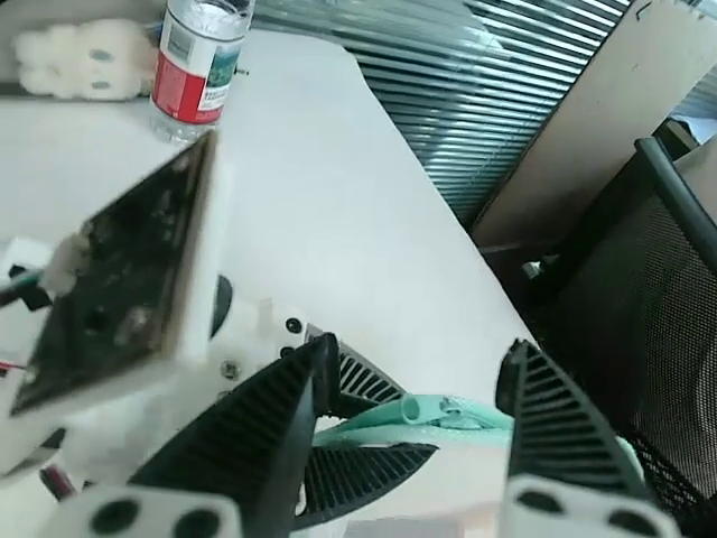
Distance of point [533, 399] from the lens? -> I'd estimate 10.1 centimeters.
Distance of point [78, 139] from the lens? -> I'd estimate 41.7 centimeters.
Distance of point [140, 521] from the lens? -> I'd estimate 7.0 centimeters.
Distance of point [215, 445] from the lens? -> I'd estimate 8.7 centimeters.
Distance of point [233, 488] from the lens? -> I'd estimate 8.0 centimeters.
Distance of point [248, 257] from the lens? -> I'd estimate 43.0 centimeters.
